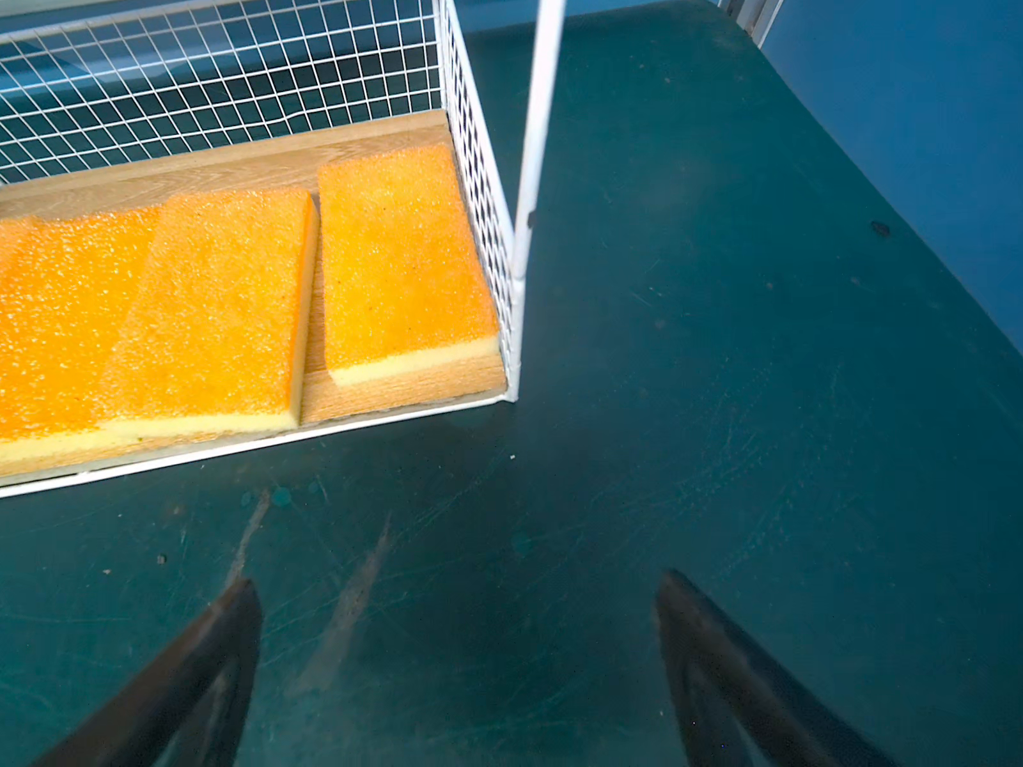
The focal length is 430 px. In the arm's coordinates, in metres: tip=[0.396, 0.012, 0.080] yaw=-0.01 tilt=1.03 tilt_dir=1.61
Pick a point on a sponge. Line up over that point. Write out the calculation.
Sponge: at (408, 299)
Going straight down, the gripper lands at: (458, 611)
Gap right in the image ≈ -0.018 m
Gap up in the image ≈ 0.106 m
Image right, in the arm's axes = (cos(yaw), sin(yaw)) = (cos(-0.01), sin(-0.01)) = (1.000, -0.010)
Image up, in the arm's axes = (-sin(yaw), cos(yaw)) = (0.010, 1.000)
Move = gap right · image right + gap up · image up = -0.018 · (1.000, -0.010) + 0.106 · (0.010, 1.000) = (-0.017, 0.106) m
New position = tip + move = (0.396, 0.012) + (-0.017, 0.106) = (0.379, 0.118) m
Distance to move = √((-0.017)² + 0.106²) = 0.107 m
Lined up before moving (within 0.02 m)? 0.107 ≥ 0.02, so no
